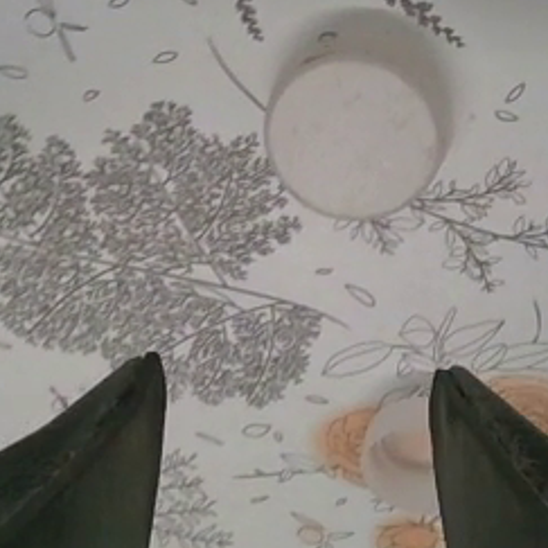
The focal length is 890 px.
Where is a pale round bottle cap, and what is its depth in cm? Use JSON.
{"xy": [355, 134], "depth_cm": 19.0}
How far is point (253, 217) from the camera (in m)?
0.219
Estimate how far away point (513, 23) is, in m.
0.183
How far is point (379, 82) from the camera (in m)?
0.183
